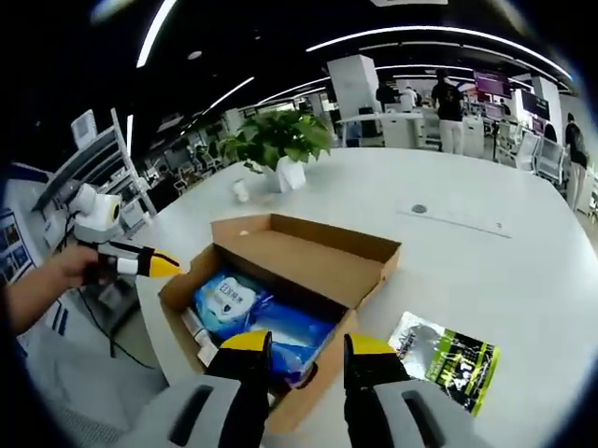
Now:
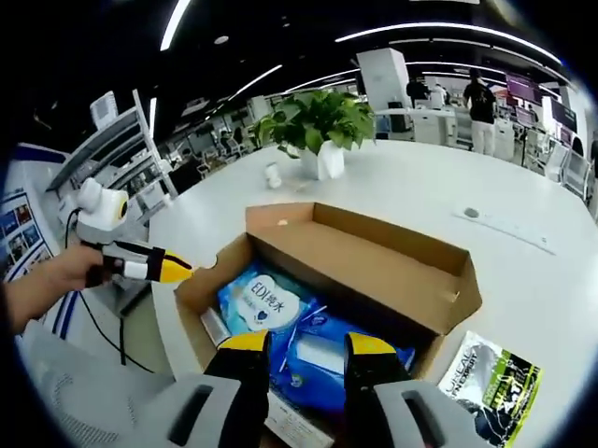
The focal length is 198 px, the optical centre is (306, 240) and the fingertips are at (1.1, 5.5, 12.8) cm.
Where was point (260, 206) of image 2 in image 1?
[222, 221]
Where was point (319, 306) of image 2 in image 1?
[267, 296]
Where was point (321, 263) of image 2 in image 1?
[273, 264]
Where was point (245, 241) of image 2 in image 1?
[212, 250]
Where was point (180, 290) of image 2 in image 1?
[163, 295]
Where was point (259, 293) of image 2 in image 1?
[225, 291]
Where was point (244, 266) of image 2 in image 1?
[214, 271]
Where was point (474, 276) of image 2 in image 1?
[396, 261]
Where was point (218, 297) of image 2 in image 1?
[194, 298]
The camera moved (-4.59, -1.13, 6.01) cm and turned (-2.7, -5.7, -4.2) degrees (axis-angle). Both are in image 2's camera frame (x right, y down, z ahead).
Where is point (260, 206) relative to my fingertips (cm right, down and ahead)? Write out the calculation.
In image 1: (222, 221)
Lens distortion: too large to triangulate
Depth ≈ 31.3 cm
Right of the camera ≈ -7.6 cm
Down from the camera ≈ -5.6 cm
Offset = (right, down, depth) − fingertips = (-7.6, -5.6, 31.3) − (1.1, 5.5, 12.8) = (-8.7, -11.1, 18.5) cm
Between the fingers? no
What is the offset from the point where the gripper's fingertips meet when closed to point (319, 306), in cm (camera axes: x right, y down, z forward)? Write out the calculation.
In image 1: (267, 296)
Lens distortion: too large to triangulate
Depth ≈ 21.0 cm
Right of the camera ≈ 1.4 cm
Down from the camera ≈ 7.3 cm
Offset = (right, down, depth) − fingertips = (1.4, 7.3, 21.0) − (1.1, 5.5, 12.8) = (0.3, 1.8, 8.2) cm
Between the fingers? no
